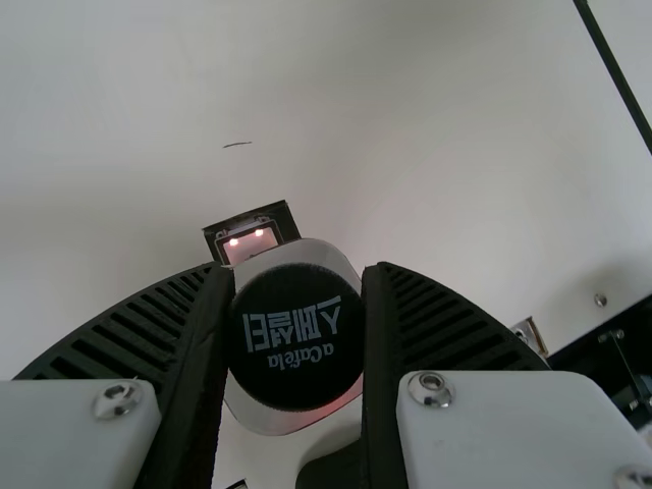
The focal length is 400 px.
Prompt: Answer this for the image: pixel (633, 159) closer to the camera than pixel (268, 321)? (yes/no)
Response: No

Prompt: Which one is closer to the lens, the coffee bottle at (296, 341) or pixel (67, 43), in this image?
Response: The coffee bottle at (296, 341)

Prompt: In this picture, how far from the camera is pixel (251, 106), in millimetres?
Response: 329mm

